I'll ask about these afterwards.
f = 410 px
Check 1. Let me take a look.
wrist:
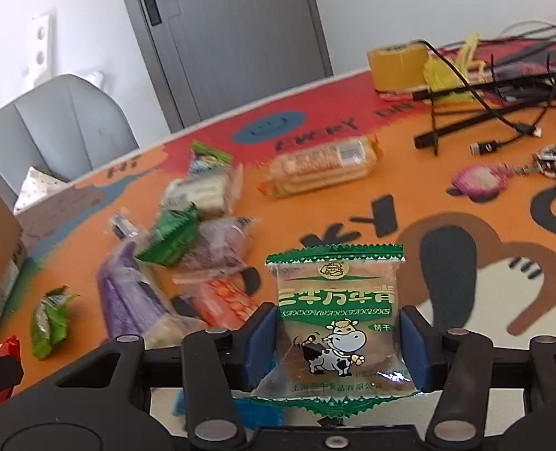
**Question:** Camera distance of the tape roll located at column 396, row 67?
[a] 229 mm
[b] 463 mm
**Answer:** b

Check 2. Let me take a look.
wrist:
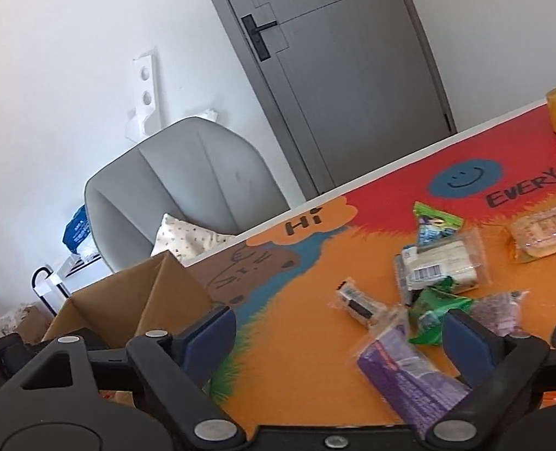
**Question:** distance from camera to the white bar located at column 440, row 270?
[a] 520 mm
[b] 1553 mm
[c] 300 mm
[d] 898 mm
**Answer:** c

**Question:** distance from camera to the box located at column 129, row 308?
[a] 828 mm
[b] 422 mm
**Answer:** b

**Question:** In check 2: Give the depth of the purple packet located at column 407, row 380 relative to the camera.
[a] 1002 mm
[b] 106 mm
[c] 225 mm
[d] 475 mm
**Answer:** c

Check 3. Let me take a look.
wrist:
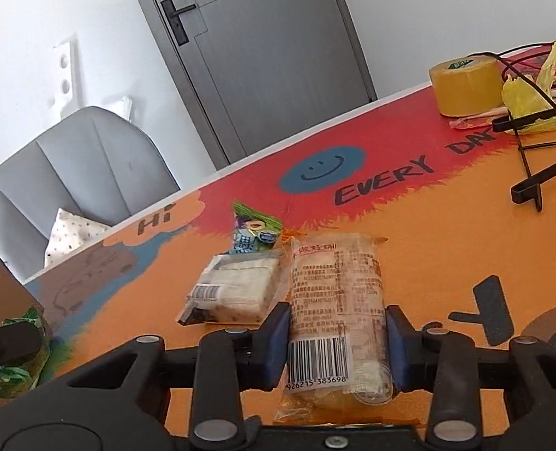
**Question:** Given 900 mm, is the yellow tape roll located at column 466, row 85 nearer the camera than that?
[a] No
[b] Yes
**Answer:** b

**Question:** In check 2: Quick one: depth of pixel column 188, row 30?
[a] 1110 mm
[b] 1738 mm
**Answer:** b

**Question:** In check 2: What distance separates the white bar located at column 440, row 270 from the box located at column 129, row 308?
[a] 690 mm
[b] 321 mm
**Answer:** b

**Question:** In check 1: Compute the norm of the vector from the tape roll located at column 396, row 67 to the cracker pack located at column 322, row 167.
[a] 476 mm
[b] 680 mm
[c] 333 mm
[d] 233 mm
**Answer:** d

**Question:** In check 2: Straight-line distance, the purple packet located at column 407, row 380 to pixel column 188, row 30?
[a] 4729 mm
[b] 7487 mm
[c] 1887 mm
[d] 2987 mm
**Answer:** c

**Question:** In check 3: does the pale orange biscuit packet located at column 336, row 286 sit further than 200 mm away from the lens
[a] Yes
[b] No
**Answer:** b

